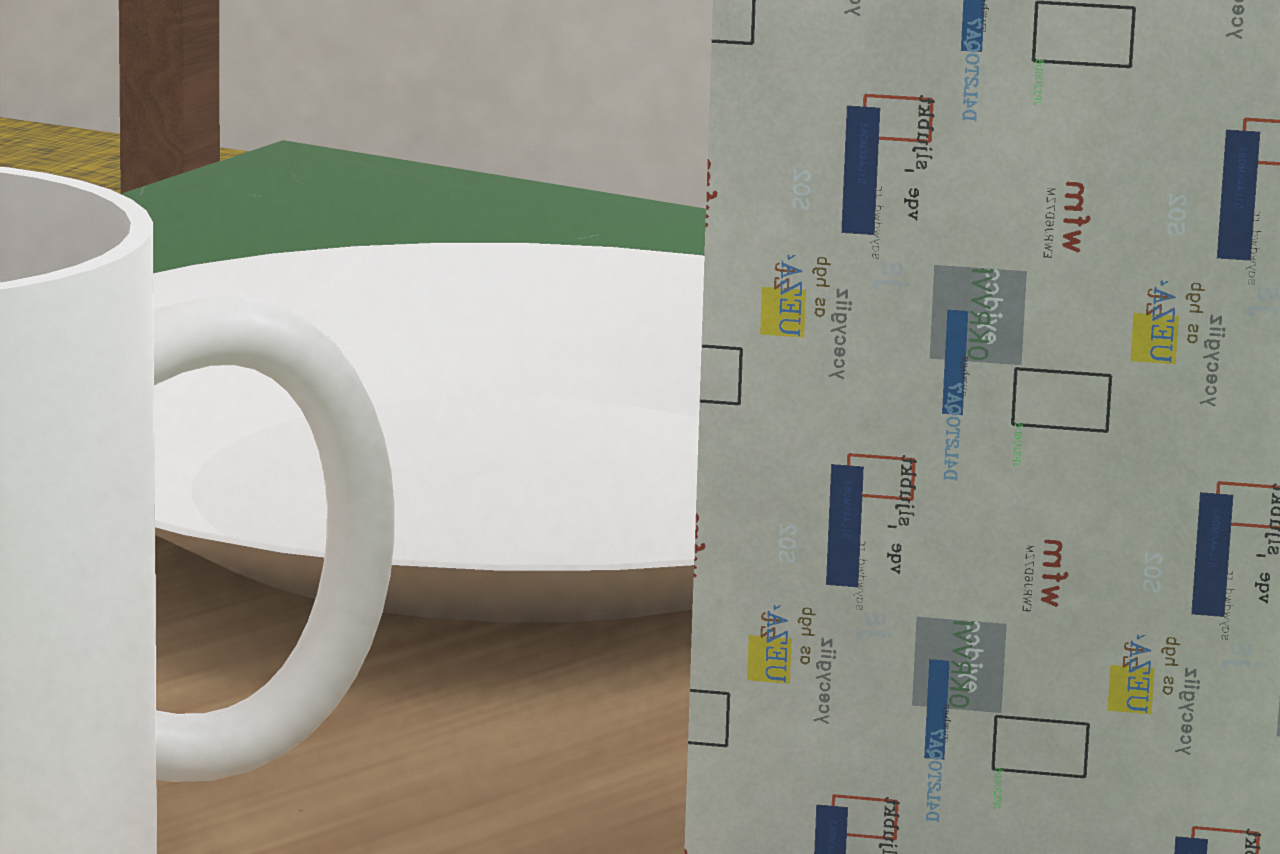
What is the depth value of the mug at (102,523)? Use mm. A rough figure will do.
~561 mm

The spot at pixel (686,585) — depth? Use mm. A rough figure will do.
~715 mm

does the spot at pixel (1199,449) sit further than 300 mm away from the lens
yes

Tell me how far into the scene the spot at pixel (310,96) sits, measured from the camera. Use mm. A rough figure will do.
~4435 mm

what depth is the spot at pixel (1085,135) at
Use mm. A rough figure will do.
~554 mm

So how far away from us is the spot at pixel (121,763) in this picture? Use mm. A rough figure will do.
~576 mm

